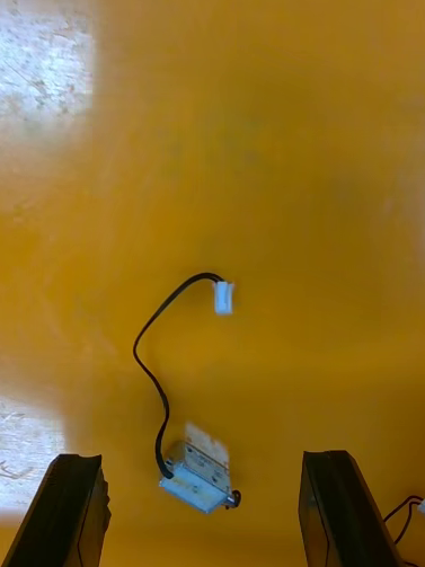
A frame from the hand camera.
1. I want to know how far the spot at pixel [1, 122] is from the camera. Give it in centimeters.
10.7
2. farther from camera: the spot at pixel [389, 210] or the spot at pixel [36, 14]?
spot at pixel [389, 210]
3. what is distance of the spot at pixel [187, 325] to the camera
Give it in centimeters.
12.9
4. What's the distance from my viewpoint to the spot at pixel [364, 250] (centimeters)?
12.7
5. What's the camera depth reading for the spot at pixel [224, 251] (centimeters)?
12.4
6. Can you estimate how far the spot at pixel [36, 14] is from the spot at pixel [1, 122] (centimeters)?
2.7
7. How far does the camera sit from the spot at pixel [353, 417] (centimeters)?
14.5
